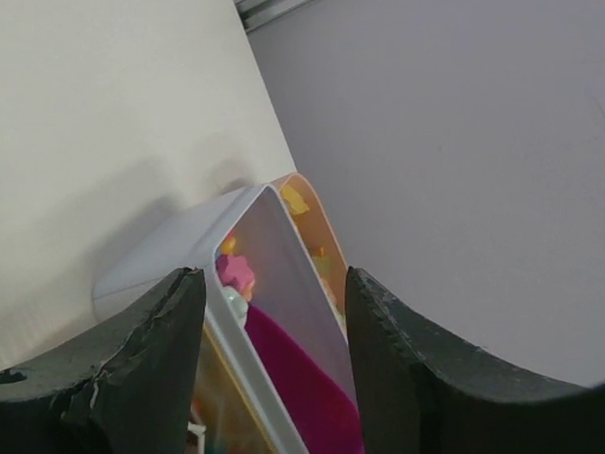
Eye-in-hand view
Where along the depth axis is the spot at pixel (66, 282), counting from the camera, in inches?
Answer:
I'd say 8.1 in.
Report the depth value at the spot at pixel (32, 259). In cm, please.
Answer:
The depth is 19.3 cm.
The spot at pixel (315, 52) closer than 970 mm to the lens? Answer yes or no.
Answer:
Yes.
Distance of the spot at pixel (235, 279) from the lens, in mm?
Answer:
278 mm.
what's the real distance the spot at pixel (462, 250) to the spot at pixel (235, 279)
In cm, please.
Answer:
About 36.6 cm, straight-line.
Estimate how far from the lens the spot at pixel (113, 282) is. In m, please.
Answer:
The spot at pixel (113, 282) sits about 0.219 m away.
